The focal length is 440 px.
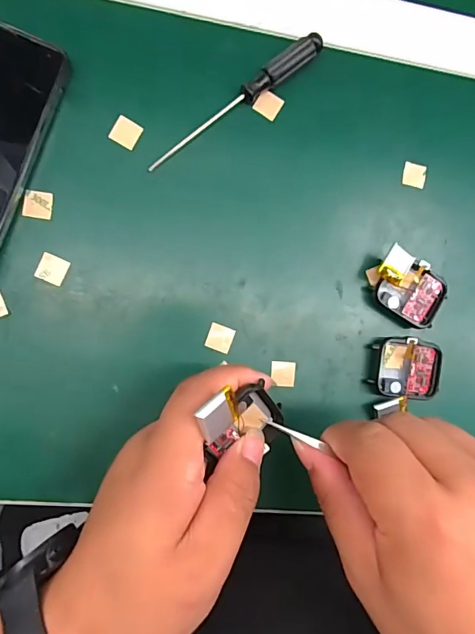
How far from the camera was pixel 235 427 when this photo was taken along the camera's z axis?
0.219 m

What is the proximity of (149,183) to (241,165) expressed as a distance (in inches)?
2.26

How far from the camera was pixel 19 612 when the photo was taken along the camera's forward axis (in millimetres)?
195

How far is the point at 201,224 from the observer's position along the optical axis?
27.1 centimetres

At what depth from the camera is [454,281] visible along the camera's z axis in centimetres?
30.0

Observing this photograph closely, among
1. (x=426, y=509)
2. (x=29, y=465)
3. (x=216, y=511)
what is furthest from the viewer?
(x=29, y=465)

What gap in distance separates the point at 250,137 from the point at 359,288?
119 millimetres

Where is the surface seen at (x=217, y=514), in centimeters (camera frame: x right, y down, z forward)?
(-0.9, 8.5, 19.1)

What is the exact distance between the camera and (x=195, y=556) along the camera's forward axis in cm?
18.1

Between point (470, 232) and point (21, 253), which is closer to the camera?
point (21, 253)

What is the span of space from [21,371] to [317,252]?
19.1cm

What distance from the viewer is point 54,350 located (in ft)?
0.834

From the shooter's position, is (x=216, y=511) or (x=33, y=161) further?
(x=33, y=161)

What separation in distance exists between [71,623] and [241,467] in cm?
9.5

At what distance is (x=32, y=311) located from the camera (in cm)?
25.2

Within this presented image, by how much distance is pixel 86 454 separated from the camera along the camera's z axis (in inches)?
9.97

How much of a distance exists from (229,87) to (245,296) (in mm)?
134

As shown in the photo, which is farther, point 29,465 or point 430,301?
point 430,301

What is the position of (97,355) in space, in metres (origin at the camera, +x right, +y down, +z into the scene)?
(-0.082, 0.022, 0.258)

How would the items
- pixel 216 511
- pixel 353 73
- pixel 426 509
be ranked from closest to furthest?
pixel 426 509
pixel 216 511
pixel 353 73

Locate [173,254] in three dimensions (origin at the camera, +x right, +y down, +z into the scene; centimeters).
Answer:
(-3.9, -3.8, 26.8)

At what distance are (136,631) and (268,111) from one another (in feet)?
0.923

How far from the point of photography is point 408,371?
0.285 metres
